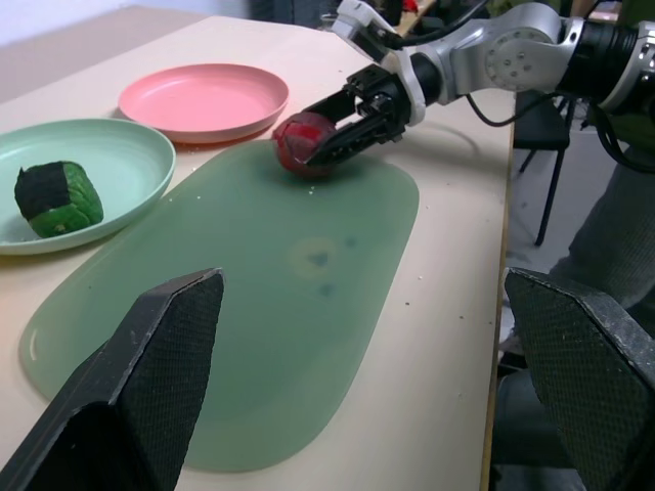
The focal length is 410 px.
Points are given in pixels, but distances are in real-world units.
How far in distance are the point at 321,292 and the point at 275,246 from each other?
2.24 inches

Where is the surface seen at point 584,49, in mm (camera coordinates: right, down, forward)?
(207, -158, 320)

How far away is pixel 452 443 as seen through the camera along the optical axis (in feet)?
0.676

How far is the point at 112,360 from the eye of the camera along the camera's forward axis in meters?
0.062

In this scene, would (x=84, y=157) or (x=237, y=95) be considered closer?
(x=84, y=157)

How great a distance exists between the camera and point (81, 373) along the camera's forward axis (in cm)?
6.1

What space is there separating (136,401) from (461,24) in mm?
404

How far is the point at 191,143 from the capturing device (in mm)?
416

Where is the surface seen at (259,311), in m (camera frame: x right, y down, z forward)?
(-0.043, 0.042, 0.261)

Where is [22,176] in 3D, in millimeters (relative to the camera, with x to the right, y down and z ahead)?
(-217, -50, 285)

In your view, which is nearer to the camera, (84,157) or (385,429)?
(385,429)

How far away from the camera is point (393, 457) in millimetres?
200

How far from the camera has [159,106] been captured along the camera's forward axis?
0.479m

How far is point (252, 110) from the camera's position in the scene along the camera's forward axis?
0.484 m

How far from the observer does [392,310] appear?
0.269 metres

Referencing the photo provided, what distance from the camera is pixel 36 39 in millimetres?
688

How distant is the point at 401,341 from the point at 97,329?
7.36 inches

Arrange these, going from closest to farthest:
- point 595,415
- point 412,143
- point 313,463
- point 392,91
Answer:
point 595,415, point 313,463, point 392,91, point 412,143

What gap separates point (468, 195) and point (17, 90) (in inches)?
22.65

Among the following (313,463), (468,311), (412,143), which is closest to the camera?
(313,463)

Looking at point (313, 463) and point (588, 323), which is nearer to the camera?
point (588, 323)

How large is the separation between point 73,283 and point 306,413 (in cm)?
18.5

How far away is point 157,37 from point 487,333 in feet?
2.458
